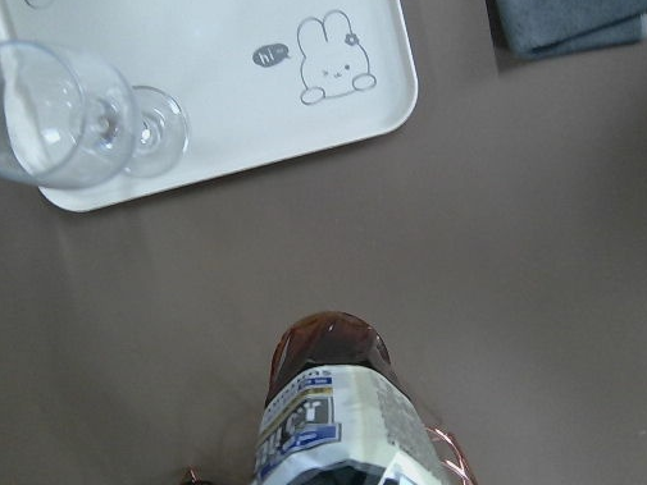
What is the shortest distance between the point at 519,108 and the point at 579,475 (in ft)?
1.02

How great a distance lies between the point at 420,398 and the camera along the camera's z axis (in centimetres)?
49.4

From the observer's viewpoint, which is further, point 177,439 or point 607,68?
point 177,439

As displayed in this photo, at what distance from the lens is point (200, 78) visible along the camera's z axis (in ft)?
1.49

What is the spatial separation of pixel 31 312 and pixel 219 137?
21.3cm

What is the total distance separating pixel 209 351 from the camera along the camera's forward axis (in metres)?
0.49

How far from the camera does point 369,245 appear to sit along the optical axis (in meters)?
0.48

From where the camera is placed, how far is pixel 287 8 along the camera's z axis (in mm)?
446

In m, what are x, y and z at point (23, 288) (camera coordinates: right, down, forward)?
(-0.244, 0.038, 0.477)

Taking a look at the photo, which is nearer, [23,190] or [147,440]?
[23,190]

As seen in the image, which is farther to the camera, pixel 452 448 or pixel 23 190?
pixel 452 448

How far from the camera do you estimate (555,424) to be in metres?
0.50

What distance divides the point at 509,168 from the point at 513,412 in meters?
0.20

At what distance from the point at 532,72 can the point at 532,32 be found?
0.099 ft

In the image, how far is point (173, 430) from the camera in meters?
0.50

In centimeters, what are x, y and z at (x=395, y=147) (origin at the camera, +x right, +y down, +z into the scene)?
(5.6, -7.4, 46.4)

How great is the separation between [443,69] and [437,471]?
364 mm

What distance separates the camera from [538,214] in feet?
1.55

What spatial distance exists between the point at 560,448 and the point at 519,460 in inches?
1.38

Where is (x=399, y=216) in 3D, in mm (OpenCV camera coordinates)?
(60, -20, 473)

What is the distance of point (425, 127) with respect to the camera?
46.2cm
